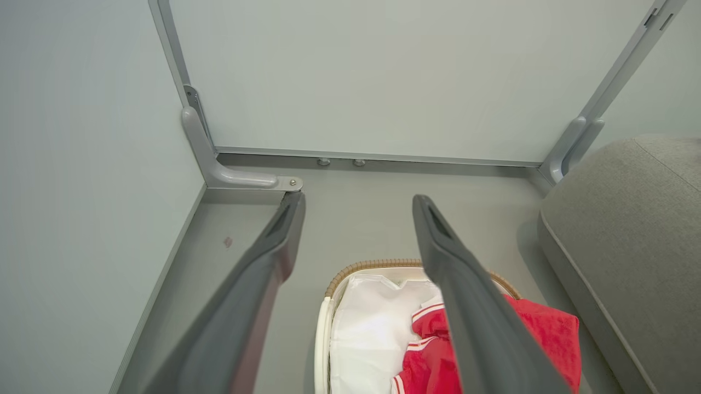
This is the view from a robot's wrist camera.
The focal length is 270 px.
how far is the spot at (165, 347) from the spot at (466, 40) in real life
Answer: Around 78.7 cm.
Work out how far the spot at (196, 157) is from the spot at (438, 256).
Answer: The distance is about 56.0 cm.
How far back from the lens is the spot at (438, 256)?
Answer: Approximately 8.2 cm.
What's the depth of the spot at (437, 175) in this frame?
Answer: Estimated at 80.4 cm.
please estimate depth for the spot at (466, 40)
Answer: Roughly 54.0 cm.
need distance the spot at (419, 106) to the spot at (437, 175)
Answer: It's about 25.1 cm.
